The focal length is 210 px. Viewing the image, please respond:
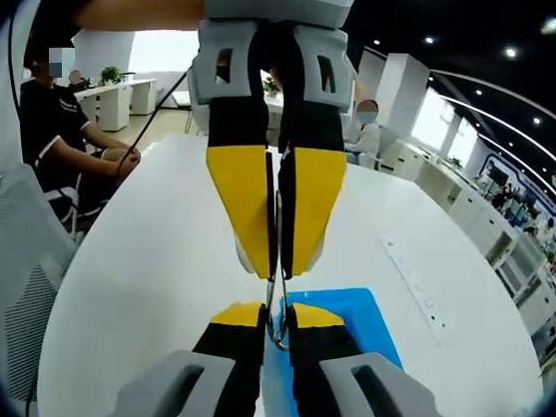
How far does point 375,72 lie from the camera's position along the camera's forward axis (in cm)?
354.2

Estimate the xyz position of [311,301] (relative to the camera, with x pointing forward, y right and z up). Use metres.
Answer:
(0.227, 0.039, -0.109)

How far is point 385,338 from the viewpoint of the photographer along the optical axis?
7.27 inches

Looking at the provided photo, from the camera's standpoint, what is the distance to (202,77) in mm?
74

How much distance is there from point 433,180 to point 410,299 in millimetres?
2987

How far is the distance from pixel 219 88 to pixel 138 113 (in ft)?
14.363

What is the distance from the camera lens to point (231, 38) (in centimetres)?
7.7

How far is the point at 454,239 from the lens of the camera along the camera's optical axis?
21.94 inches

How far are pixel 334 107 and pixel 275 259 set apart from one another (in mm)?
67

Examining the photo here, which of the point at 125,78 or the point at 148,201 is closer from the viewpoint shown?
the point at 148,201

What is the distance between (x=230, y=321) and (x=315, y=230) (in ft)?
0.177

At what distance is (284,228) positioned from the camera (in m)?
0.077

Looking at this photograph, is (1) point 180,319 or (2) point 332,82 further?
(1) point 180,319

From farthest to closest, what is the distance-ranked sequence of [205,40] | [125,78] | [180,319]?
1. [125,78]
2. [180,319]
3. [205,40]

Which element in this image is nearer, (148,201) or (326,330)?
(326,330)

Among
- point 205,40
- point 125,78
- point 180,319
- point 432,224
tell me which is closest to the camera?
point 205,40

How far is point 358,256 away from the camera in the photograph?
0.369 metres

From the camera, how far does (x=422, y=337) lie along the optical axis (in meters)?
0.234

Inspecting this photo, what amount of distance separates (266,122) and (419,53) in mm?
4716

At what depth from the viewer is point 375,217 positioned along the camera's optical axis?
0.514 metres

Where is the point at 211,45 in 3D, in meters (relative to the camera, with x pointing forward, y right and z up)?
(0.076, -0.032, 0.079)

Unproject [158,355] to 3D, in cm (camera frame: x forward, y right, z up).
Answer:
(15.3, -12.5, -15.3)

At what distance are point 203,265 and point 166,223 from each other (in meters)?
0.105
